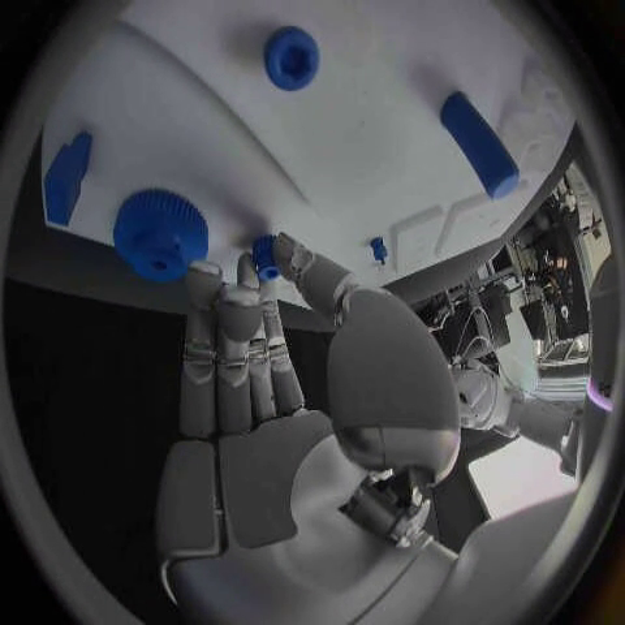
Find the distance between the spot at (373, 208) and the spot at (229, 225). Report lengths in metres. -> 0.104
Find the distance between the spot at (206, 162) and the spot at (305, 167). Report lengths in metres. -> 0.047
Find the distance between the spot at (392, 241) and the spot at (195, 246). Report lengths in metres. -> 0.174
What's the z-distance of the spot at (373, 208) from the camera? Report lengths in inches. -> 4.7
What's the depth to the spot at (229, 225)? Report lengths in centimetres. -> 10.4
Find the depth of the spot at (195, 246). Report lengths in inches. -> 3.4
